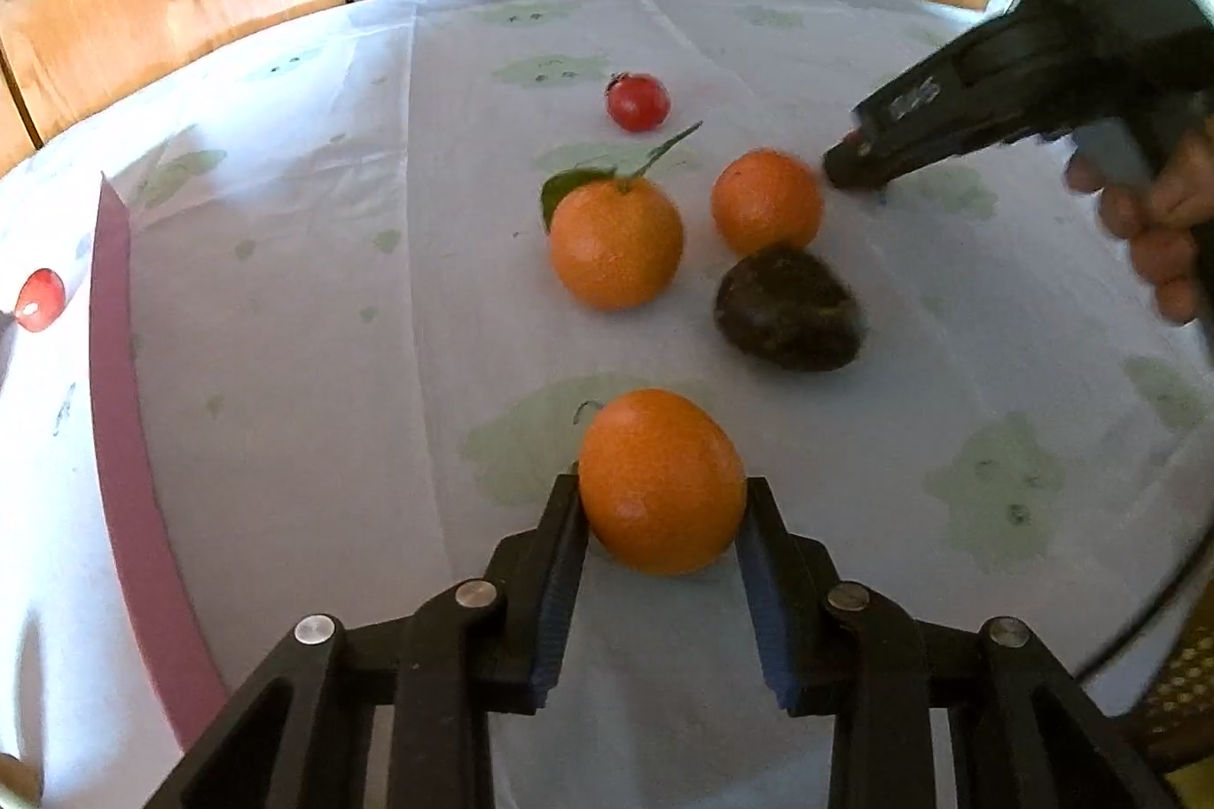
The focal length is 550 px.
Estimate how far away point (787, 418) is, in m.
0.156
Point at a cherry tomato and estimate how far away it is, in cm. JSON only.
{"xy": [636, 98], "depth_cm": 22.6}
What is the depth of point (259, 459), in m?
0.124
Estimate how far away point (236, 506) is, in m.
0.114
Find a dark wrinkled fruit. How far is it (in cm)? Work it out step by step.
Position in the image: (784, 307)
Opposite edges: (722, 281), (862, 336)
Apparent span = sqrt((862 - 722)^2 + (336 - 281)^2) = 150 px
Real span ≈ 4.4 cm
Distance from the camera = focal length * real span / apparent span = 550 * 4.4 / 150 = 16.1 cm
